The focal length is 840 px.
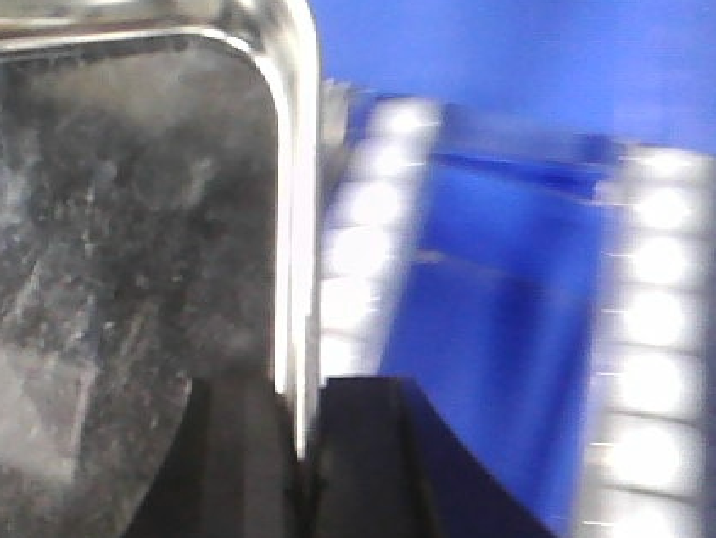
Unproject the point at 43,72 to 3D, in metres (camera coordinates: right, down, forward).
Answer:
(-0.066, -0.041, 0.171)

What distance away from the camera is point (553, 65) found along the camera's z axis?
1.432 ft

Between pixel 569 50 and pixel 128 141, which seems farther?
pixel 569 50

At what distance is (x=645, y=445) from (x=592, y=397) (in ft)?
0.11

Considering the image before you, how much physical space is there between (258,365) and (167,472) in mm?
54

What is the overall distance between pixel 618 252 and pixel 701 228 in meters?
0.04

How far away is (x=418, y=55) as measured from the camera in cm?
46.2

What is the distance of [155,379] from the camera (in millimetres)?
156

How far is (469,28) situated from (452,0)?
1.8 centimetres

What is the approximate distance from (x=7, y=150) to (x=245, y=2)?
0.06 meters

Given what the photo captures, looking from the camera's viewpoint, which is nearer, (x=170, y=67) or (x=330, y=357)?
(x=170, y=67)

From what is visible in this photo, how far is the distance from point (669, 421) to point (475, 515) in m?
0.31

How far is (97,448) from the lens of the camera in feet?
0.51

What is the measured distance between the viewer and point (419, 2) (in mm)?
438

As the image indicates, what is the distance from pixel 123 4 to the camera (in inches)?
6.39

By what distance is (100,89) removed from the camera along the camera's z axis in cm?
16.8

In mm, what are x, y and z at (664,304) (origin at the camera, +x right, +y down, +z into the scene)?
(145, 16, 420)

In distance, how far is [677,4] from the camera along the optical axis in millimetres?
389

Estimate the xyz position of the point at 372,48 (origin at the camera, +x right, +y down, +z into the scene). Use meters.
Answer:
(0.008, -0.124, 0.468)

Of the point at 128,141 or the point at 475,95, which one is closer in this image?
the point at 128,141

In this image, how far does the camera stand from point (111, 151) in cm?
16.7
